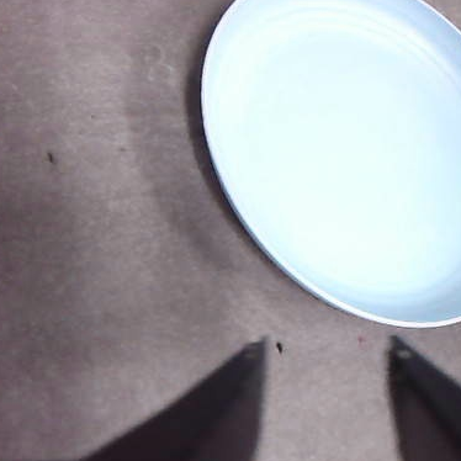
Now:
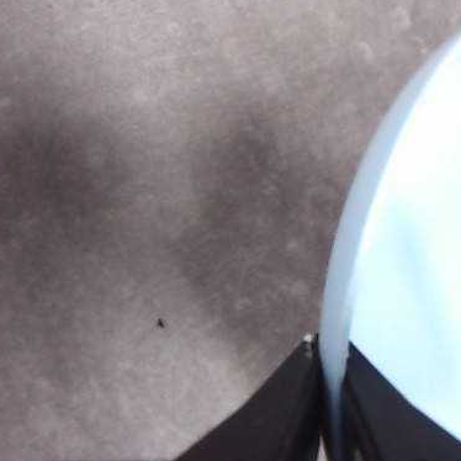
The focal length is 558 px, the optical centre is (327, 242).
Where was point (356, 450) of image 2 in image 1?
on the gripper
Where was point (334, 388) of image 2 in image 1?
on the gripper
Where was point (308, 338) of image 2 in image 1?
on the gripper
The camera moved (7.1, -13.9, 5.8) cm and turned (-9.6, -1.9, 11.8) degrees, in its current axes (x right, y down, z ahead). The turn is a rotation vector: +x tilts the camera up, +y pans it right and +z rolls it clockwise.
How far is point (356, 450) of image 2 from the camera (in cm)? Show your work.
Match in image 1: it moves with the camera, so can't triangulate
Depth by eye: about 9.3 cm
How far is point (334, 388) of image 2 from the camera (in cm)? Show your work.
Match in image 1: it moves with the camera, so can't triangulate
Depth by eye: about 11.0 cm
